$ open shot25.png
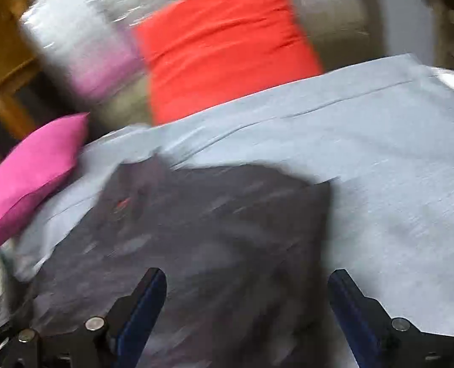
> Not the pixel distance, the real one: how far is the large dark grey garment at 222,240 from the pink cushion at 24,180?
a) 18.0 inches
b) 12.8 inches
a) 18.0 inches
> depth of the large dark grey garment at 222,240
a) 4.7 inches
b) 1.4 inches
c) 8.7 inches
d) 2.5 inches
c) 8.7 inches
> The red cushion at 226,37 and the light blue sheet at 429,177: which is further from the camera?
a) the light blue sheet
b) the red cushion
b) the red cushion
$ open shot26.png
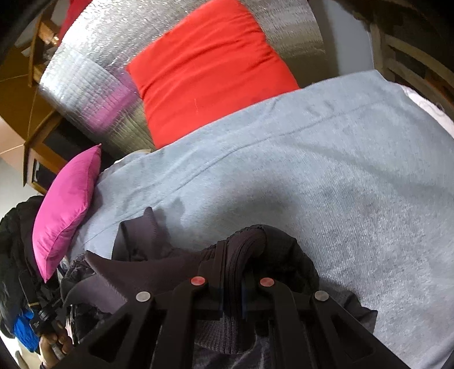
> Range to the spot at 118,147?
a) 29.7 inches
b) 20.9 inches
a) 29.7 inches
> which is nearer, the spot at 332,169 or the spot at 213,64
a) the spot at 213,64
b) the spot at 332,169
b) the spot at 332,169
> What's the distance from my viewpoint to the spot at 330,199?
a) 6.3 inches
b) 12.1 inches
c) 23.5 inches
a) 6.3 inches
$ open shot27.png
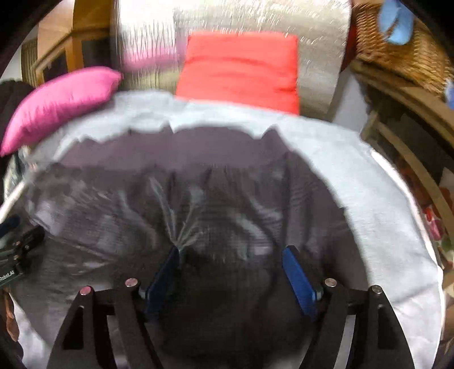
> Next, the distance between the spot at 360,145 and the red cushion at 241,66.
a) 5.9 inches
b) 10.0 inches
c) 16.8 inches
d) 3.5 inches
c) 16.8 inches
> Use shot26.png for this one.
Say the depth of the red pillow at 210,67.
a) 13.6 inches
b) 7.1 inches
a) 13.6 inches
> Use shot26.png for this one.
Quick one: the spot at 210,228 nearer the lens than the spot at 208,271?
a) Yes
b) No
b) No
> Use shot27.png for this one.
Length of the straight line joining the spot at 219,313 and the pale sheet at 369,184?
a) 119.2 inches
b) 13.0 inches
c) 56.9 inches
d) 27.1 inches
b) 13.0 inches
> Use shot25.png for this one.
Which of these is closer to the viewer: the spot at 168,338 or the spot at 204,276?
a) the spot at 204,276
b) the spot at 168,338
b) the spot at 168,338
